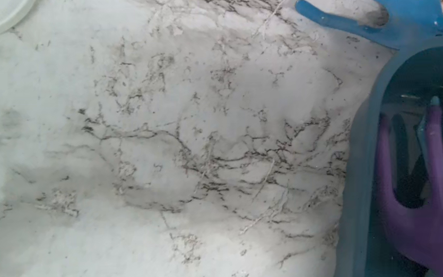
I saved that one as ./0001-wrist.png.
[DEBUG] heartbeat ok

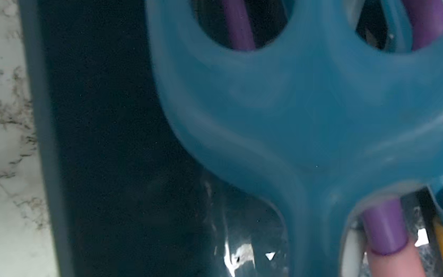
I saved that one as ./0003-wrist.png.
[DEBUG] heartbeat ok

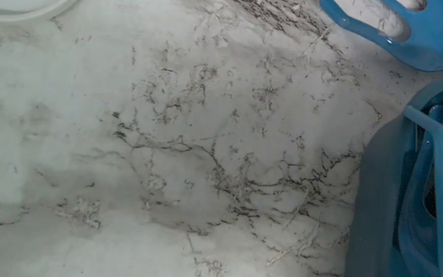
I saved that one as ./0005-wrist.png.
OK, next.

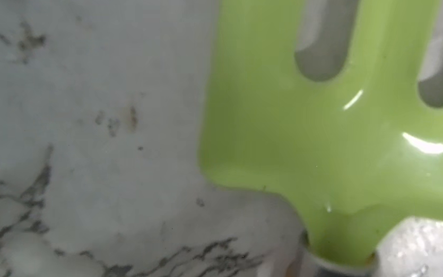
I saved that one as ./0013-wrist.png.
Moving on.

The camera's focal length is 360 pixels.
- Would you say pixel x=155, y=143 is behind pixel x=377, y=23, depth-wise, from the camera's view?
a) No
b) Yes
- b
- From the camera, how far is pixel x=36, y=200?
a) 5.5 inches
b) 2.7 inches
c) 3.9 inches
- c
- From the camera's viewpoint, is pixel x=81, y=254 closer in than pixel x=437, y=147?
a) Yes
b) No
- b
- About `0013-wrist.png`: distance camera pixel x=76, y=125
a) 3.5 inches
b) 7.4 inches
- a
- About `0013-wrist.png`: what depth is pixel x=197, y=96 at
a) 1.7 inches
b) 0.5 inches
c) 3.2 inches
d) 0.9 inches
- c
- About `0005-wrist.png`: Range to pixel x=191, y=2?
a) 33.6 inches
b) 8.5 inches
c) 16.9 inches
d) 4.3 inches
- b
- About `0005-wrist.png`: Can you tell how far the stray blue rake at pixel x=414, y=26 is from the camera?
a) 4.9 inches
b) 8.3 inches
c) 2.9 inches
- b
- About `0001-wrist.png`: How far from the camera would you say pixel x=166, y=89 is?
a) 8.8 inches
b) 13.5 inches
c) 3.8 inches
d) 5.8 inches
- a
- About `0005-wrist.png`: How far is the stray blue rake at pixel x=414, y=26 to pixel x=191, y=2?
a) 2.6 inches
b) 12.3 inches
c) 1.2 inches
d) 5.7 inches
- d
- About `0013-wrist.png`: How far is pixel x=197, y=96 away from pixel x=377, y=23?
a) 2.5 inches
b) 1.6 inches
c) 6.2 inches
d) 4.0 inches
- b
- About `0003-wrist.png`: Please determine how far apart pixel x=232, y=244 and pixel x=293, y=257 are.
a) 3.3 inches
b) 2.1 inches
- a
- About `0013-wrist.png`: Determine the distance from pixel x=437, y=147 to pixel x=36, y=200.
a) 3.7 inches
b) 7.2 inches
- a
